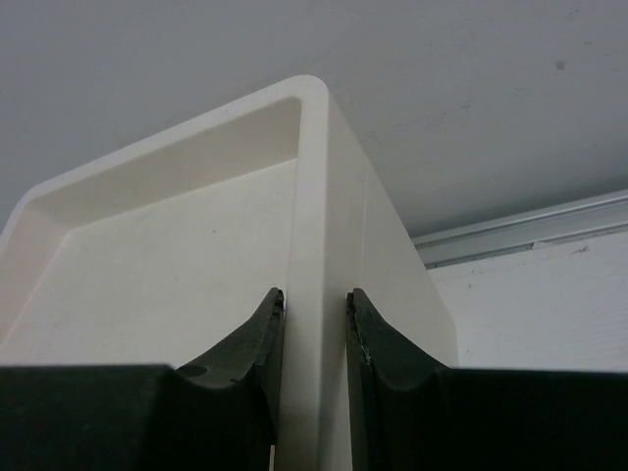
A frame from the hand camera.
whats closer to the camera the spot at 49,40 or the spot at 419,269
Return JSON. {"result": "spot at 419,269"}
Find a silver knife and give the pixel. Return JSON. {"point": null}
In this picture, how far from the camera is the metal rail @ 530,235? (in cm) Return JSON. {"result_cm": 39.4}
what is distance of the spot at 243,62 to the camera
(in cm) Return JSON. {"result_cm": 32.1}
